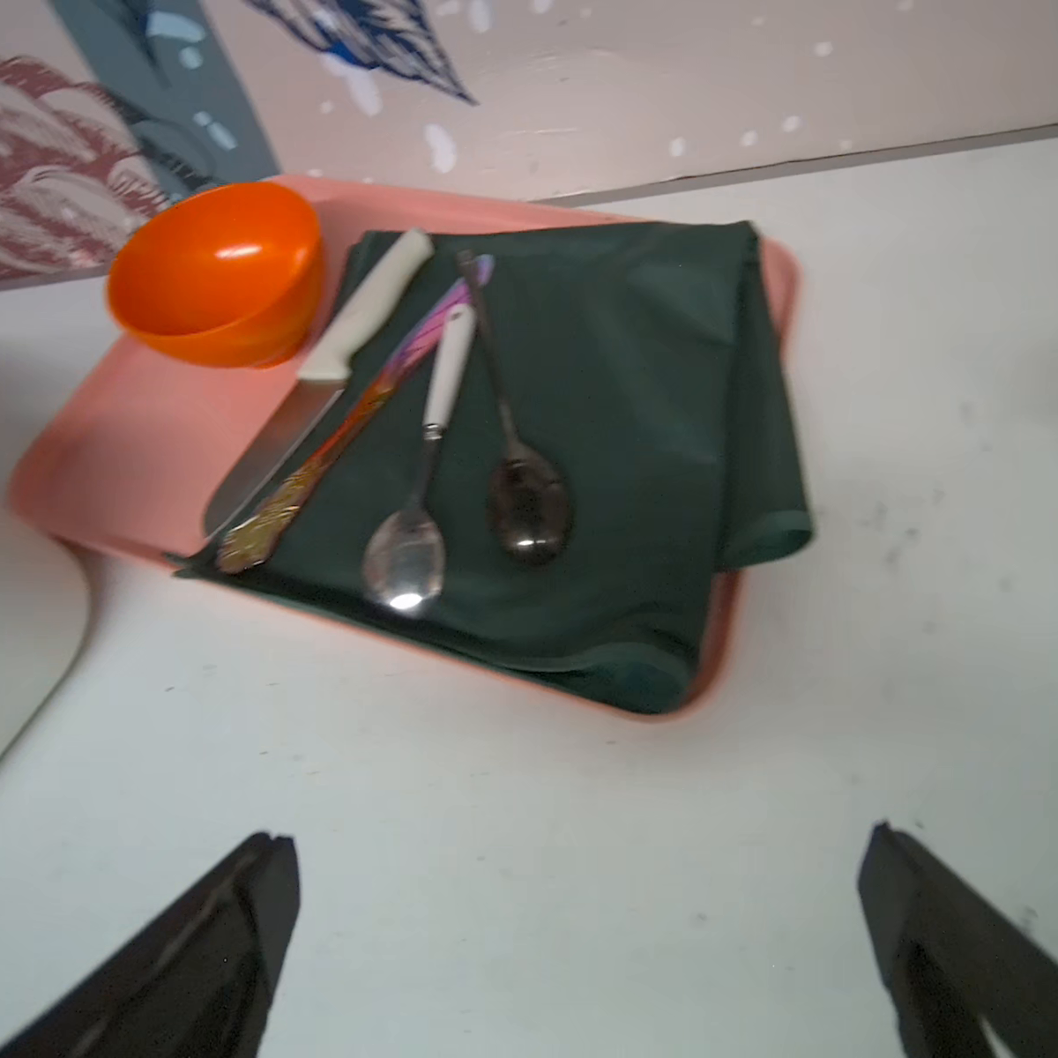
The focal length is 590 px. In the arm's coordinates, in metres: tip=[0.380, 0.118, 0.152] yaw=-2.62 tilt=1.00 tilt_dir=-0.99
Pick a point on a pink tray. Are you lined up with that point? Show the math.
Pink tray: at (120, 472)
Spot straight below the gripper: (606, 880)
Error right in the picture ≈ -0.260 m
Error up in the picture ≈ 0.178 m
Picture right, in the arm's axes = (cos(yaw), sin(yaw)) = (cos(-2.62), sin(-2.62)) = (-0.867, -0.498)
Picture up, in the arm's axes = (-sin(yaw), cos(yaw)) = (0.498, -0.867)
Move = error right * picture right + error up * picture up = -0.260 * (-0.867, -0.498) + 0.178 * (0.498, -0.867) = (0.314, -0.025) m
New position = tip + move = (0.380, 0.118) + (0.314, -0.025) = (0.694, 0.093) m
Distance to move = sqrt(0.314^2 + (-0.025)^2) = 0.315 m
Lined up (within 0.02 m)? 0.315 >= 0.02, so no
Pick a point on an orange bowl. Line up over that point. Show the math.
Orange bowl: at (213, 288)
Spot straight below the gripper: (606, 880)
Error right in the picture ≈ -0.216 m
Error up in the picture ≈ 0.272 m
Picture right, in the arm's axes = (cos(yaw), sin(yaw)) = (cos(-2.62), sin(-2.62)) = (-0.867, -0.498)
Picture up, in the arm's axes = (-sin(yaw), cos(yaw)) = (0.498, -0.867)
Move = error right * picture right + error up * picture up = -0.216 * (-0.867, -0.498) + 0.272 * (0.498, -0.867) = (0.323, -0.128) m
New position = tip + move = (0.380, 0.118) + (0.323, -0.128) = (0.703, -0.010) m
Distance to move = sqrt(0.323^2 + (-0.128)^2) = 0.347 m
Lined up before moving (within 0.02 m)? 0.347 >= 0.02, so no
